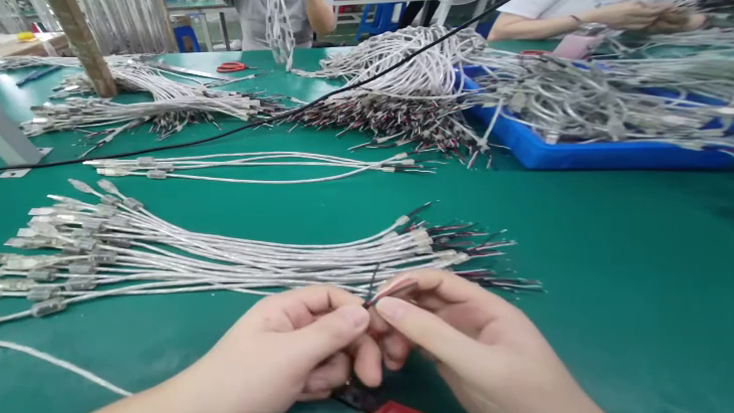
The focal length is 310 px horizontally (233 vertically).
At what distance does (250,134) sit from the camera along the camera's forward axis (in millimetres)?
507

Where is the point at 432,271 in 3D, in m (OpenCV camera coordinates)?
(0.037, 0.055, 0.247)

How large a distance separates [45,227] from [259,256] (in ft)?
0.867

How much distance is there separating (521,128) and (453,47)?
33.6 cm

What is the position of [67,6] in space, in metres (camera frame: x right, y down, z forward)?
(-0.541, -0.503, 0.377)

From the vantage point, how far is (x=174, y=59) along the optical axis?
5.395 feet

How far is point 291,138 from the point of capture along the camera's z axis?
0.515 metres

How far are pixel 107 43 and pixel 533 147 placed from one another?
7.454 ft

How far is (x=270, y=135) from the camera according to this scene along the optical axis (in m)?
0.516

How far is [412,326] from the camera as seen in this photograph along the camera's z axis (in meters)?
0.216

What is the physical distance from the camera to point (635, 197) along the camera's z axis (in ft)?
2.060

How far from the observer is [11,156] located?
0.332m

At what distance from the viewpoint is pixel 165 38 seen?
4.665 ft

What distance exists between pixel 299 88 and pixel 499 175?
19.83 inches

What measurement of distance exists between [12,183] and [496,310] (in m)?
0.614

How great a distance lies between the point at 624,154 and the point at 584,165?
47 millimetres

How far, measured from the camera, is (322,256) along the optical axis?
0.344 metres

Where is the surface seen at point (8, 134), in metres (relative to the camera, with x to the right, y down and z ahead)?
(-0.524, -0.133, 0.307)
